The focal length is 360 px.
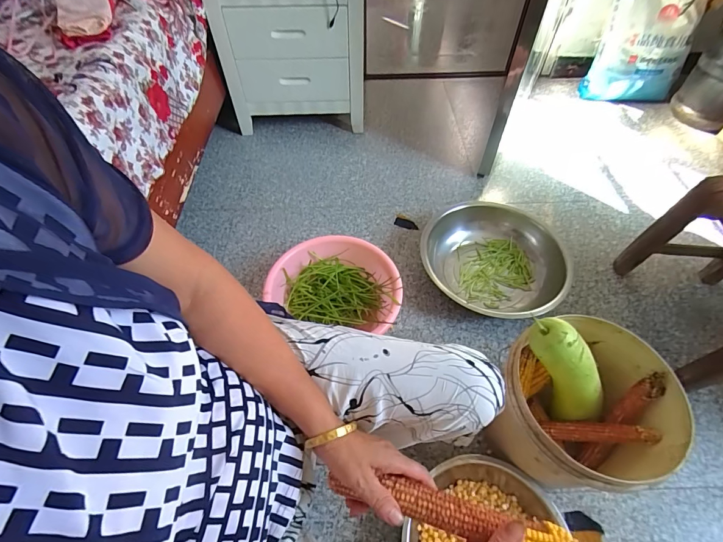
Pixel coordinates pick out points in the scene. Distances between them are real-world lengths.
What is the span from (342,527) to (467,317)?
1.786 ft

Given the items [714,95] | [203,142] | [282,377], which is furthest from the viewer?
[714,95]

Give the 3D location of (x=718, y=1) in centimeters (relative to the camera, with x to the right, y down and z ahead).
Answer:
(149.9, -113.3, 152.0)

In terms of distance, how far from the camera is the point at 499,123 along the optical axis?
1271mm

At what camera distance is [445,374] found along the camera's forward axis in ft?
1.303

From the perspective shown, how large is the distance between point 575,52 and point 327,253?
1.556 m

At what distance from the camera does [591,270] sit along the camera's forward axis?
1.036 meters

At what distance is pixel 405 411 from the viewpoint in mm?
401

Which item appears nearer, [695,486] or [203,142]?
[695,486]

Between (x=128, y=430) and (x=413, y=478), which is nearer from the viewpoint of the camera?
(x=128, y=430)

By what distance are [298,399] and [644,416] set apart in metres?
0.596

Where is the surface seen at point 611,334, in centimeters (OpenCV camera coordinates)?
(44.7, 11.4, 64.8)

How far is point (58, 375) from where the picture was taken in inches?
7.16

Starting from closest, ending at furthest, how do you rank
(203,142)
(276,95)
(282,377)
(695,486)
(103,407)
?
1. (103,407)
2. (282,377)
3. (695,486)
4. (203,142)
5. (276,95)

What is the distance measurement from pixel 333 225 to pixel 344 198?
0.110 m

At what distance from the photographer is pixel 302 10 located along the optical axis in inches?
42.08

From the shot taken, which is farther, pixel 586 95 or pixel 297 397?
pixel 586 95

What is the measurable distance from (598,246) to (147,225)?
1203mm

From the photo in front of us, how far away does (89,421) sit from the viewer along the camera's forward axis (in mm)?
192

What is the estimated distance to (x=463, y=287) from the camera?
3.261ft

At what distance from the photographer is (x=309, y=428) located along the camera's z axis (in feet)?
1.230

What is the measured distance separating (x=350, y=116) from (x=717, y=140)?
141.7 cm

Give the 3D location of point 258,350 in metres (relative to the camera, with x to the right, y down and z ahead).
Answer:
(-0.102, 0.079, 0.361)
